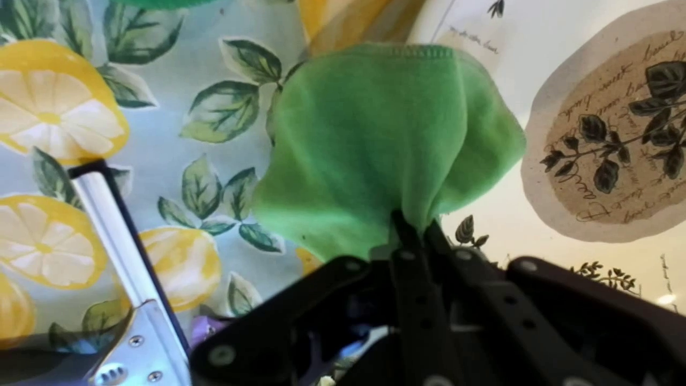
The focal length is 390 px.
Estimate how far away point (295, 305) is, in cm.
10.2
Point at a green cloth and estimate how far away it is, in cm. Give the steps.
Position in the image: (399, 134)
Endpoints: (319, 57), (422, 230)
Span in the image = √((422 - 319)² + (230 - 57)²) = 201 px
True span ≈ 7.8 cm
Depth = focal length × true span / span in the image = 390 × 7.8 / 201 = 15.1 cm
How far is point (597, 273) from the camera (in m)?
0.273
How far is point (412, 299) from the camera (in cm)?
9.7
